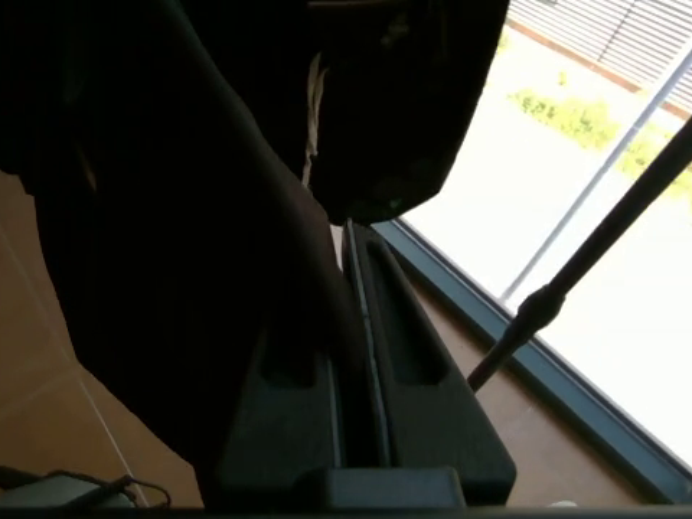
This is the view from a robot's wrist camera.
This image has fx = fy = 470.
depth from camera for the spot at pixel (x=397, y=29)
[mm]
505 mm or so.
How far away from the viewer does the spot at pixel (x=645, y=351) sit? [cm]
It's about 126.0 cm away.
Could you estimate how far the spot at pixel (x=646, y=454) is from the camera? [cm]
Estimated at 127.8 cm.
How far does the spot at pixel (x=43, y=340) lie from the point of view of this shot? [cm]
121.4 cm or so.
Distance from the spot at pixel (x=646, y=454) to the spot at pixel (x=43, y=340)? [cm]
roughly 164.3 cm
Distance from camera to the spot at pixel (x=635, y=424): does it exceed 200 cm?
no
